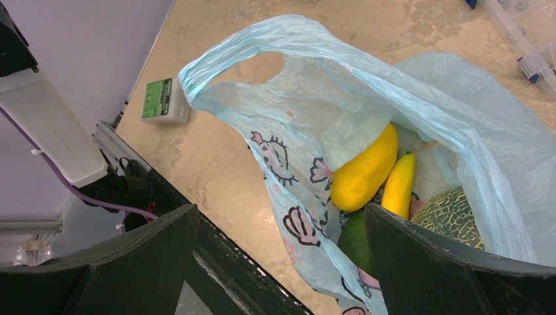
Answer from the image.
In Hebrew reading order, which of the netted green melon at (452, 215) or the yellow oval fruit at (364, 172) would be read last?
the yellow oval fruit
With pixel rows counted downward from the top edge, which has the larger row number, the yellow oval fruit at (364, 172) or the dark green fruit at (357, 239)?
the dark green fruit
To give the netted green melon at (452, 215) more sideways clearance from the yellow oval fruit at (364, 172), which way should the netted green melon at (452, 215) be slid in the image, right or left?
right
